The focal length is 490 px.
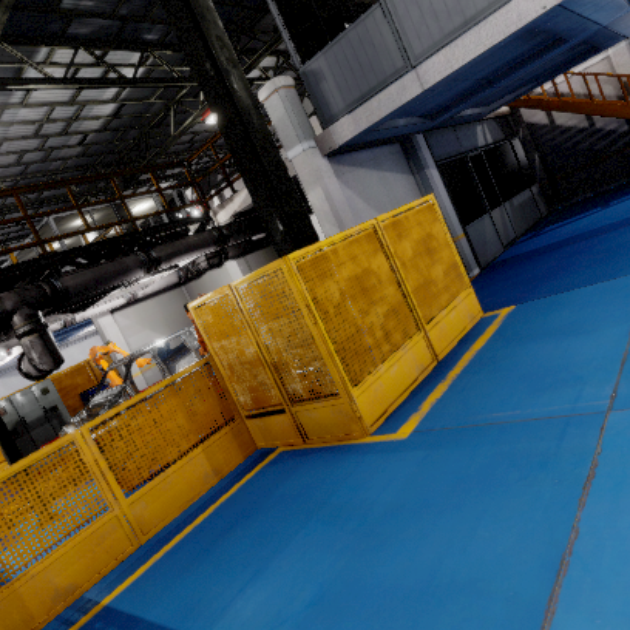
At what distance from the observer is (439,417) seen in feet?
17.4

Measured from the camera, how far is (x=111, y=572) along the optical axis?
5.18 metres

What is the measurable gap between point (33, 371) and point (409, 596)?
752 cm

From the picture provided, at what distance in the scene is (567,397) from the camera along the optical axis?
14.8ft

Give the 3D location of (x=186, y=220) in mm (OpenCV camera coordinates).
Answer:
(-2994, -2201, 11429)

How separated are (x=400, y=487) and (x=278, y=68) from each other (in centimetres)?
1814

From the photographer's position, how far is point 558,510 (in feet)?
10.4

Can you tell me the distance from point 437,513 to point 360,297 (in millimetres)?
3083

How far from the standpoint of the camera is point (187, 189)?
1164 inches

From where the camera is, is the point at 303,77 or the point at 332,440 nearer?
the point at 332,440

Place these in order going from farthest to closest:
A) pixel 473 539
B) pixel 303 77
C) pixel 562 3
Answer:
1. pixel 303 77
2. pixel 562 3
3. pixel 473 539

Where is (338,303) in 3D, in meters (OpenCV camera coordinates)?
(0.30, -0.15, 6.28)

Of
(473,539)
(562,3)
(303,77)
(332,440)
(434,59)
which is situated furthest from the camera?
(303,77)

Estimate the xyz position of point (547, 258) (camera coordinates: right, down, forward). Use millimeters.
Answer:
(4970, -1206, 10651)

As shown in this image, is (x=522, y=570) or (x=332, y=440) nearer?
(x=522, y=570)

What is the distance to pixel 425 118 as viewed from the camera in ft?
36.7

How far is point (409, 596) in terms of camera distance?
3.00 metres

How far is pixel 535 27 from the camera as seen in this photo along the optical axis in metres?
7.32

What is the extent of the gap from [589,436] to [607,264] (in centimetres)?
538

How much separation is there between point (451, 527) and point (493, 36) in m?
6.87

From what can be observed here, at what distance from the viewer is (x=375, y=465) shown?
4.87m

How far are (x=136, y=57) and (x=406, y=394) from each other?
1259cm

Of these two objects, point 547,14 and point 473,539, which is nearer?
point 473,539
